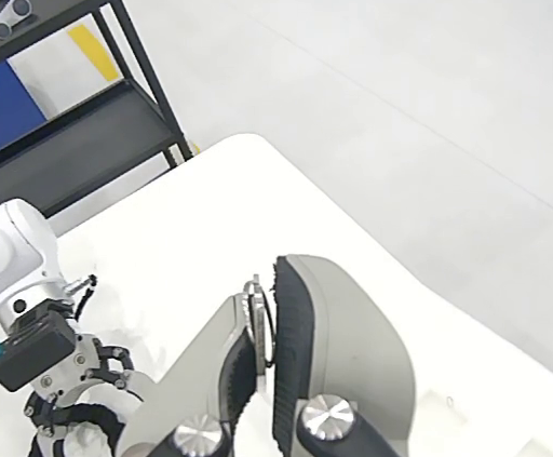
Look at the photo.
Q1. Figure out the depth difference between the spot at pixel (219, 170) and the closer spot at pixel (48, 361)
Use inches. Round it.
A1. 15 inches

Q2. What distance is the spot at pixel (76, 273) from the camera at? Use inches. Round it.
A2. 29 inches

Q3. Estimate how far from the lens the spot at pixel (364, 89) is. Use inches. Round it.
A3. 71 inches

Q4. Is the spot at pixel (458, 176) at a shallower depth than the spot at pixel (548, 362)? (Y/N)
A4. N

